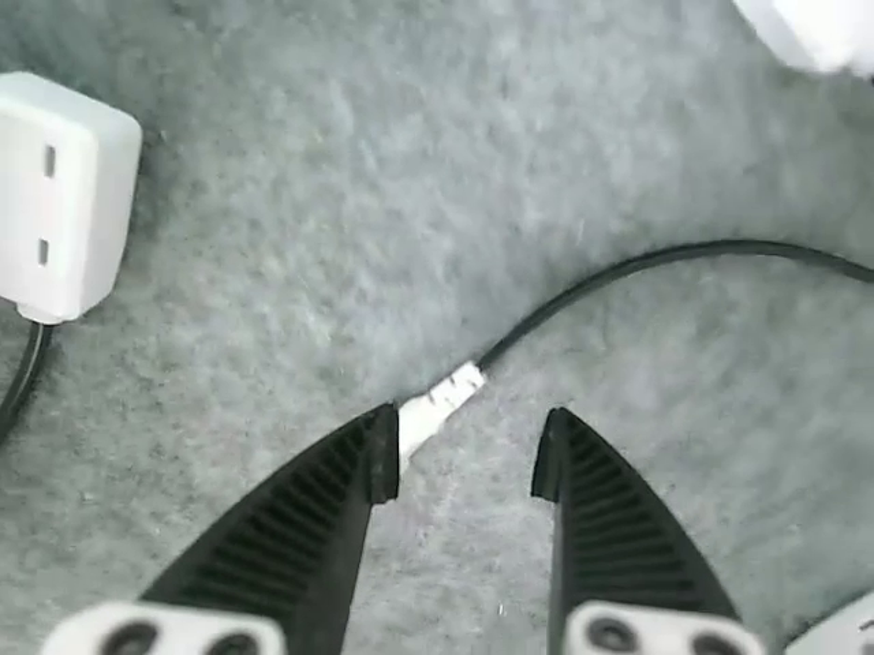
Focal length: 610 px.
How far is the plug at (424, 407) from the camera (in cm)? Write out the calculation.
True size ≈ 1.1 cm
Opposite edges: (413, 397), (442, 424)
Apparent size = √((442 − 413)² + (424 − 397)²) = 40 px
Distance = focal length × true size / apparent size = 610 × 1.1 / 40 = 16.8 cm
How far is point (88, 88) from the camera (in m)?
0.141
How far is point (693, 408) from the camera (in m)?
0.173
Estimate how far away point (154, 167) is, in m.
0.148
